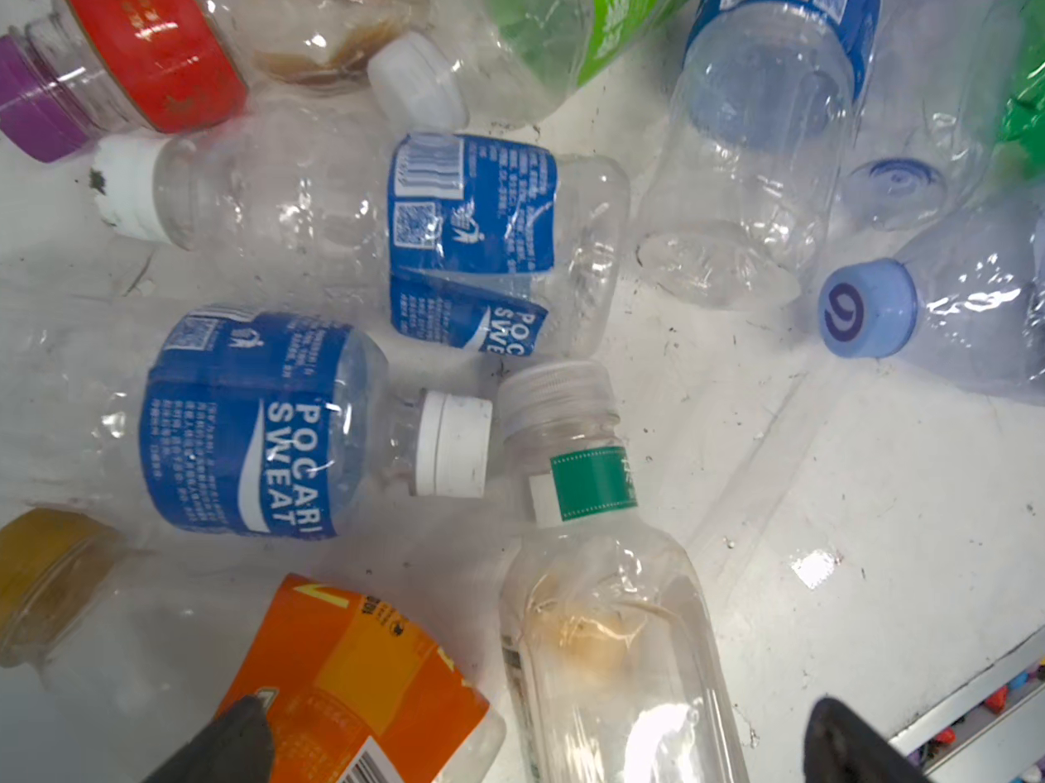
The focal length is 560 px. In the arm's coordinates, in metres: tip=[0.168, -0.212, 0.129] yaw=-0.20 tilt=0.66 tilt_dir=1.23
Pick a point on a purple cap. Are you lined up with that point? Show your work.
Purple cap: at (3, 79)
Going straight down, the gripper lands at: (513, 650)
Offset right in the image: about -0.155 m
Offset up in the image: about 0.158 m
Image right, in the arm's axes = (cos(yaw), sin(yaw)) = (cos(-0.20), sin(-0.20)) = (0.980, -0.199)
Image up, in the arm's axes = (-sin(yaw), cos(yaw)) = (0.199, 0.980)
Move = offset right * image right + offset up * image up = -0.155 * (0.980, -0.199) + 0.158 * (0.199, 0.980) = (-0.120, 0.186) m
Target = tip + move = (0.168, -0.212) + (-0.120, 0.186) = (0.048, -0.026) m
Distance to move = sqrt((-0.120)^2 + 0.186^2) = 0.221 m
Lined up (within 0.02 m)? 0.221 >= 0.02, so no
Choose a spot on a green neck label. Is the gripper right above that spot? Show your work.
Green neck label: at (593, 482)
Going straight down, the gripper lands at: (513, 650)
Offset right in the image: about 0.025 m
Offset up in the image: about 0.045 m
Image right, in the arm's axes = (cos(yaw), sin(yaw)) = (cos(-0.20), sin(-0.20)) = (0.980, -0.199)
Image up, in the arm's axes = (-sin(yaw), cos(yaw)) = (0.199, 0.980)
Move = offset right * image right + offset up * image up = 0.025 * (0.980, -0.199) + 0.045 * (0.199, 0.980) = (0.033, 0.039) m
Target = tip + move = (0.168, -0.212) + (0.033, 0.039) = (0.201, -0.173) m
Distance to move = sqrt(0.033^2 + 0.039^2) = 0.051 m
Lined up (within 0.02 m)? 0.051 >= 0.02, so no
